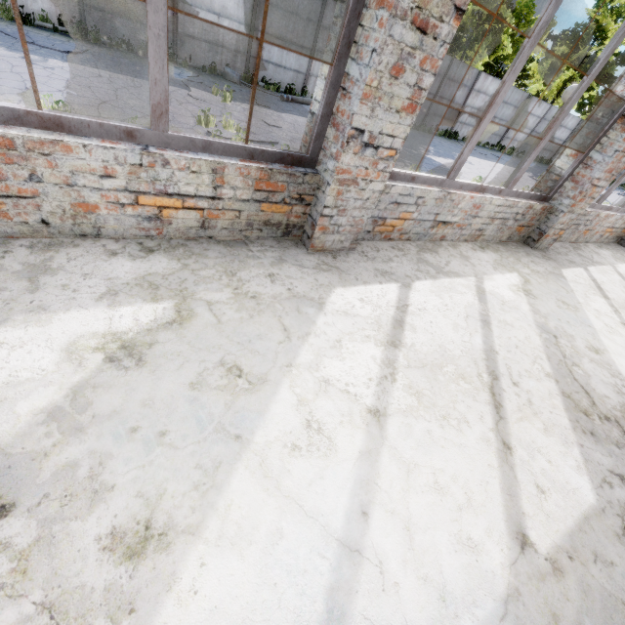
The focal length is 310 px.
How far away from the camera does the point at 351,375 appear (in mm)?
2182

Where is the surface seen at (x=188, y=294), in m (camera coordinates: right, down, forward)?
(-0.90, -0.13, 2.27)

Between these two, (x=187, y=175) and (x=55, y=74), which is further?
(x=55, y=74)

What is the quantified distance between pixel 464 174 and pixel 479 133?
41.5 ft

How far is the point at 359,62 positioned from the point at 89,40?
14.4m

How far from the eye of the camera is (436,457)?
1920mm

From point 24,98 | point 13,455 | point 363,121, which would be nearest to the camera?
point 13,455

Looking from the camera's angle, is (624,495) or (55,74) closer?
(624,495)

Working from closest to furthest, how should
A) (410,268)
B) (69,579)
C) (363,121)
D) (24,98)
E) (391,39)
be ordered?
(69,579) < (391,39) < (363,121) < (410,268) < (24,98)

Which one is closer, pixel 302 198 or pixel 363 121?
pixel 363 121

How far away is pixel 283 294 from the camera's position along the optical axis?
2584mm

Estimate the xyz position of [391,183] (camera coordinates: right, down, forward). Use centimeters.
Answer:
(83, -136, 329)

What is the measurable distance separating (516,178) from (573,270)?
221 centimetres

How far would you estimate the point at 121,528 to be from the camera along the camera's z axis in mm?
1256

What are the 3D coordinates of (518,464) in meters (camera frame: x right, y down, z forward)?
(1.36, 1.01, 2.07)

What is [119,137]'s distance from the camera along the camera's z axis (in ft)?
6.88

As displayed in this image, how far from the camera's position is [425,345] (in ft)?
8.75

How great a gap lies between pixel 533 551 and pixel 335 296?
6.74 feet

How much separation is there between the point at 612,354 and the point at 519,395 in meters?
2.02

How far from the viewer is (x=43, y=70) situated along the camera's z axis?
781 cm

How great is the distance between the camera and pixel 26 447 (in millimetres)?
1351

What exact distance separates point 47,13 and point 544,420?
17620 millimetres

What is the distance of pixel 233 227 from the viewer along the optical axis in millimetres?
2832
